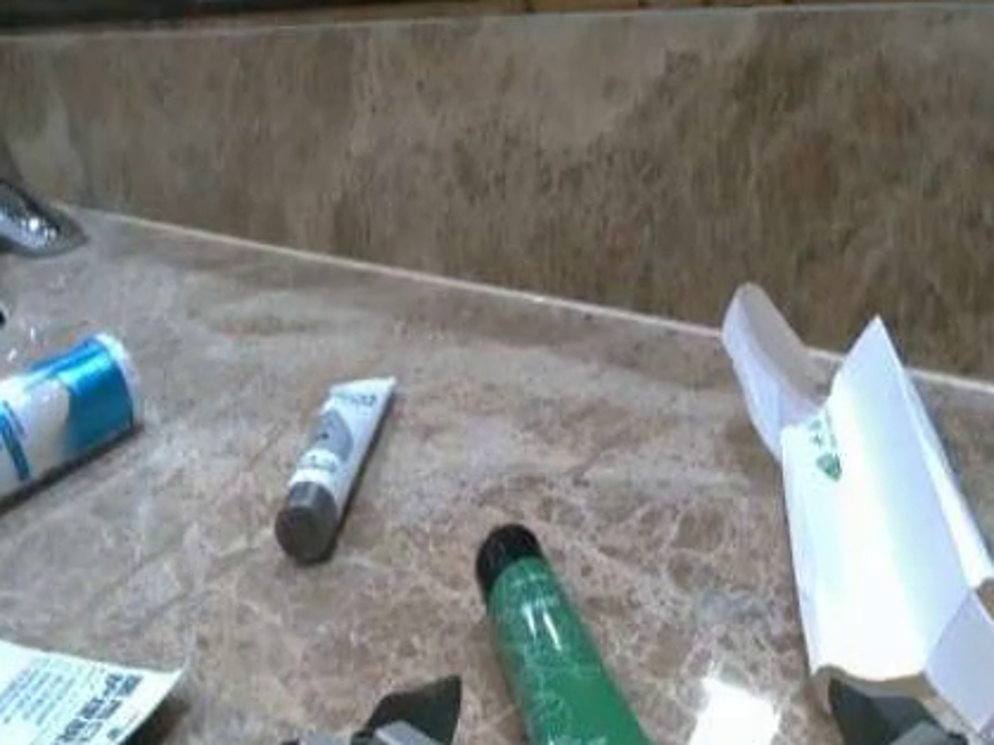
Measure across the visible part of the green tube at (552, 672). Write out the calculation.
Physical size ≈ 2.6 cm
Endpoints: (513, 695), (595, 648)
Size in pixels = √((595 − 513)² + (695 − 648)²) = 95 px
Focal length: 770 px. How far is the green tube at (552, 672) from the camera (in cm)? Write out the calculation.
Depth = focal length × physical size / size in pixels = 770 × 2.6 / 95 = 21.1 cm
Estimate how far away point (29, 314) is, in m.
0.56
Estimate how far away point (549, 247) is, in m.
0.46
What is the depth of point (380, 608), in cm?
28.4
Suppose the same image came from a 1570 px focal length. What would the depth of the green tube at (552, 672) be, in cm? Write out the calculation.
Depth = focal length × physical size / size in pixels = 1570 × 2.6 / 95 = 43.0 cm
